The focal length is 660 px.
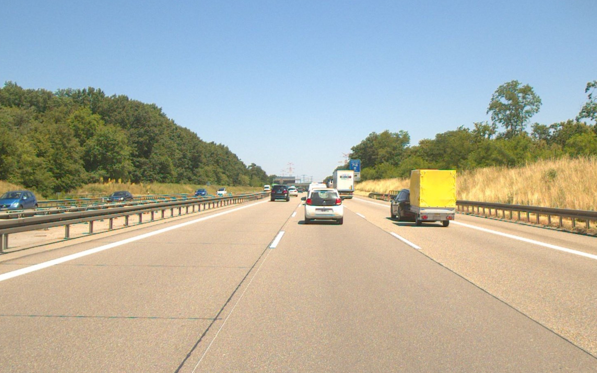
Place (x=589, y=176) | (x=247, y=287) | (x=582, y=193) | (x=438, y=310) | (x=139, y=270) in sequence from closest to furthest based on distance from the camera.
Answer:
1. (x=438, y=310)
2. (x=247, y=287)
3. (x=139, y=270)
4. (x=582, y=193)
5. (x=589, y=176)

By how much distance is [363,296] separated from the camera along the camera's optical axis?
9495 mm

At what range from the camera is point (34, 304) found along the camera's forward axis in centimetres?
870

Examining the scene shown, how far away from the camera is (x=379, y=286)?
10.3 meters

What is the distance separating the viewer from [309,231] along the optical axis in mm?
23631

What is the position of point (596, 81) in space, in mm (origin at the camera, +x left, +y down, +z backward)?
(-35459, -11910, -77244)

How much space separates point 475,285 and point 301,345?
16.1 feet

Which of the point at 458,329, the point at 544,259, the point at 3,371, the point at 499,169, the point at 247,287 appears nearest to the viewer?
the point at 3,371

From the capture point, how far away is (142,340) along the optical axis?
6.71 meters

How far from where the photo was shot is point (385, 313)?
8.17 m

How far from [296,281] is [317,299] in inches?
67.7

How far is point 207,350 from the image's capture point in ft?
20.9

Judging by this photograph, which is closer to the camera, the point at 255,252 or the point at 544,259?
the point at 544,259

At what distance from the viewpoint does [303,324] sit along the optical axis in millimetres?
7497

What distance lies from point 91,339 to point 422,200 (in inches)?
801

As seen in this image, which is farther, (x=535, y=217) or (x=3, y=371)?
(x=535, y=217)

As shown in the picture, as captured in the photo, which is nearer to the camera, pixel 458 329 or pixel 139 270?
pixel 458 329

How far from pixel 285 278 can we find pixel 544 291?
13.8 ft

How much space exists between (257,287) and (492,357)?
15.8 feet

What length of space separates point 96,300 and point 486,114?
72678mm

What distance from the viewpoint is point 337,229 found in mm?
24694

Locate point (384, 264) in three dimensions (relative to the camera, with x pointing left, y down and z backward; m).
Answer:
(-1.74, 1.51, -13.37)

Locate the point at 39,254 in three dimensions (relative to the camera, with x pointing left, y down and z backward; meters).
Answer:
(5.72, 1.43, -14.93)
